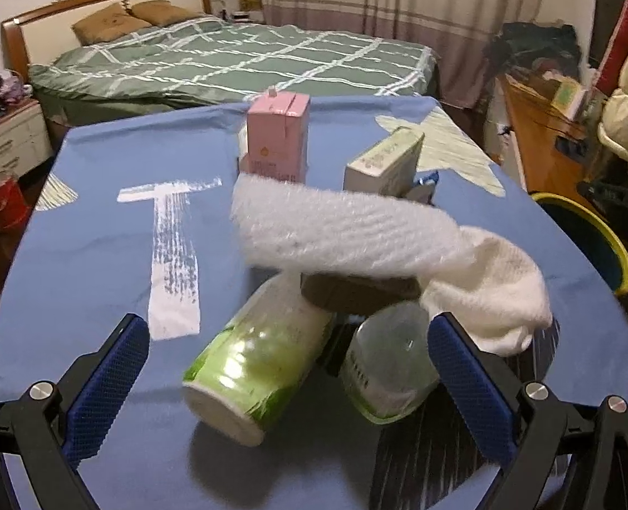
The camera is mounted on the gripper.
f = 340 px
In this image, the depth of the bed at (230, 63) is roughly 1332 mm.
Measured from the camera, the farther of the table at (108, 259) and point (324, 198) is the table at (108, 259).
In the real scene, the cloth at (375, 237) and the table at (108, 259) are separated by 234 mm, point to point.
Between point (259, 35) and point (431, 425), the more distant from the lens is point (259, 35).
